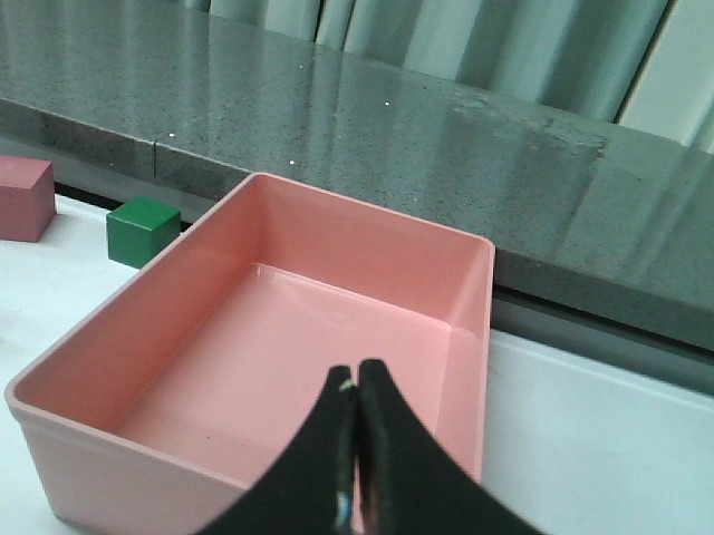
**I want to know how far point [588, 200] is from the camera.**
26.6in

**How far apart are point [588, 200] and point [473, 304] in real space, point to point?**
11.6in

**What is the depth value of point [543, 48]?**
40.5in

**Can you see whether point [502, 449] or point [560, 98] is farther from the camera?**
Point [560, 98]

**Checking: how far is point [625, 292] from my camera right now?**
20.0in

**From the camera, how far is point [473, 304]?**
18.6in

